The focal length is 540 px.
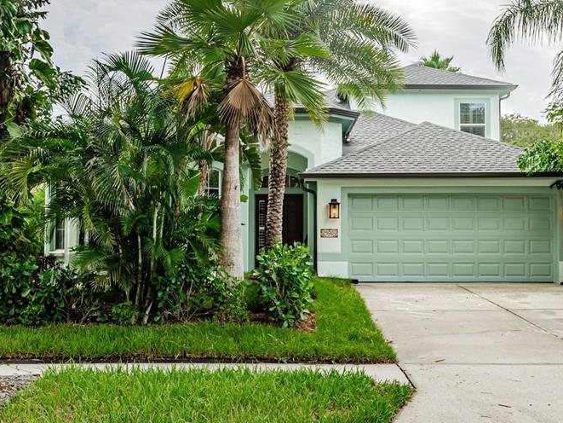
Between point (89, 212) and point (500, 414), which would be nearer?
point (500, 414)

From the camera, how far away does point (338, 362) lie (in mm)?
5716

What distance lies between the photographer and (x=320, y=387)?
4.46 metres

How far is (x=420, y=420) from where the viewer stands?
401cm

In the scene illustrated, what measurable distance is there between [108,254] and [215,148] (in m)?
2.68

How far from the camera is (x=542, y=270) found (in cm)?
1271

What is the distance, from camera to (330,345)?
6051 mm

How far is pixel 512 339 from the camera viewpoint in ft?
22.0

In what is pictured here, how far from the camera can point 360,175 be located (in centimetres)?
1253

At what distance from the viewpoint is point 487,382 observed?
4.97 m

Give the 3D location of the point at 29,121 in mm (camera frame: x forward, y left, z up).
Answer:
(7960, 3726, 1330)

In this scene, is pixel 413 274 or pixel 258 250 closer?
pixel 413 274

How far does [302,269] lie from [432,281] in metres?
6.40

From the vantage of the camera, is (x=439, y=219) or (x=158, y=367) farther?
(x=439, y=219)

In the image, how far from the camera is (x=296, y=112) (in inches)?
545

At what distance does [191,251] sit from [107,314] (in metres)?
1.37

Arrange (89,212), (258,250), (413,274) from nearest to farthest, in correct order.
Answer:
(89,212) < (413,274) < (258,250)

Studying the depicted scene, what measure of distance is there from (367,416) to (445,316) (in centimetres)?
475

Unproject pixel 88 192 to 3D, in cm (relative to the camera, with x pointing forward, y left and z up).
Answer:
(677, 243, 24)

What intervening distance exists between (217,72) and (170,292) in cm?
339

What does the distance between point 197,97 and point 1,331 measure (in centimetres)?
404

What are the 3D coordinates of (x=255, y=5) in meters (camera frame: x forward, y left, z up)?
(7.02, 0.35, 2.69)

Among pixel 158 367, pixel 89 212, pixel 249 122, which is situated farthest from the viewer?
pixel 249 122
